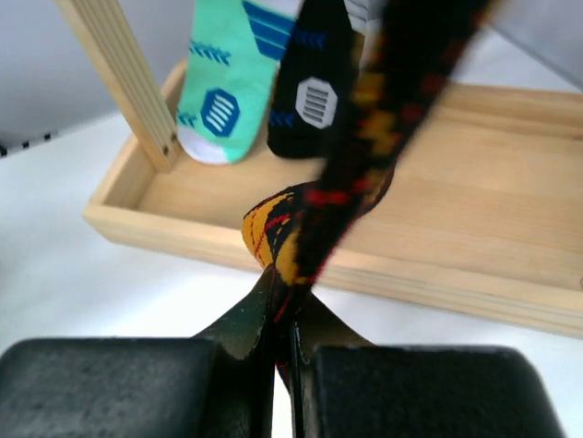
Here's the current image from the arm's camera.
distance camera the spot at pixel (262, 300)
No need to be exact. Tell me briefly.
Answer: It's about 10 cm away.
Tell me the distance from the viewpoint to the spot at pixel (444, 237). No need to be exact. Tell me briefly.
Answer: 34 cm, roughly.
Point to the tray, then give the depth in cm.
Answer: (476, 237), 34 cm
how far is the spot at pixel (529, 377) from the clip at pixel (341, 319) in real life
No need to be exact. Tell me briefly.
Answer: I can't find the clip in this picture.
